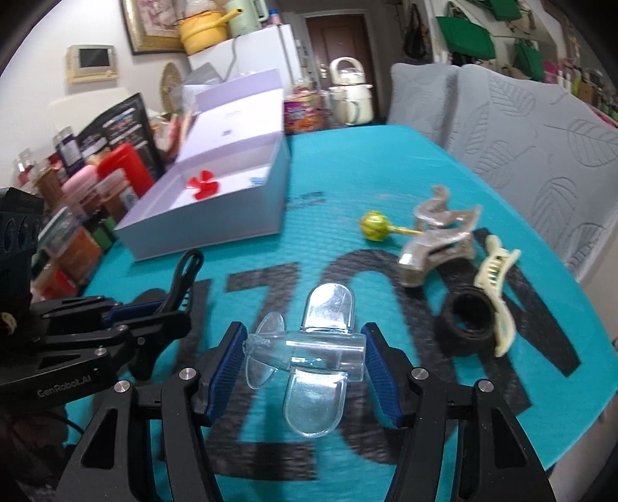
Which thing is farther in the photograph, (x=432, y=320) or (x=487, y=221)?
(x=487, y=221)

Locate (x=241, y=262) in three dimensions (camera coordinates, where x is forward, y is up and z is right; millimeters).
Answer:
(228, 1, -61)

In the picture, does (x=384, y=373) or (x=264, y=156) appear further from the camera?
(x=264, y=156)

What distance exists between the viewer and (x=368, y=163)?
0.330 metres

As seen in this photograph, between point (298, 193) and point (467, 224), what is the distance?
21.3 cm

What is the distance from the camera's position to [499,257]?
0.476 feet

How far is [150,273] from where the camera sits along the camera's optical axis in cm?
25.2

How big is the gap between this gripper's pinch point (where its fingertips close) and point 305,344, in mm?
32

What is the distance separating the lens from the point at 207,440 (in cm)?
11.3

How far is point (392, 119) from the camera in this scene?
2.611ft

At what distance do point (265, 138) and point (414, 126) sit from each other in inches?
22.39

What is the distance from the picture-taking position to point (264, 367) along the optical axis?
109mm

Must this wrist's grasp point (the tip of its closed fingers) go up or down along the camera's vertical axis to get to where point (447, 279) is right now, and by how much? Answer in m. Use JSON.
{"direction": "up", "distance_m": 0.023}

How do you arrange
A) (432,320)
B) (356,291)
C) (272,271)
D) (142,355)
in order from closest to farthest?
1. (142,355)
2. (432,320)
3. (356,291)
4. (272,271)

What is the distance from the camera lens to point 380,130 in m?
0.414

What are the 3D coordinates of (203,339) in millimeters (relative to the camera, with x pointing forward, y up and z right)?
(172, -61, -80)

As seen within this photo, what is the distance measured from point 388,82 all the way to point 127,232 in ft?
12.185

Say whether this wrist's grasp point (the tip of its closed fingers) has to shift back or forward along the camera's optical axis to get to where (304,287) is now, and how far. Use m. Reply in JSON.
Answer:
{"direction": "forward", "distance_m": 0.062}

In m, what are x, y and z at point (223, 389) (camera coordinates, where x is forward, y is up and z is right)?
(0.076, -0.046, -0.030)

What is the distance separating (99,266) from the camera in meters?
0.307

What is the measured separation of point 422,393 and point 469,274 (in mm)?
145

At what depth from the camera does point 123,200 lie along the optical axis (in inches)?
11.64

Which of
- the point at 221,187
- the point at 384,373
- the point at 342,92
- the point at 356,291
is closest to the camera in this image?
the point at 384,373

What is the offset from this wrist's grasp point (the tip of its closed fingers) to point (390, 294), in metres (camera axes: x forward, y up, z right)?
(0.041, 0.013, 0.065)

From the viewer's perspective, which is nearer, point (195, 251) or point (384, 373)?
point (384, 373)

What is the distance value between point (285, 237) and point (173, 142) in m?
0.451

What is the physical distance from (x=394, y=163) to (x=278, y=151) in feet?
0.563
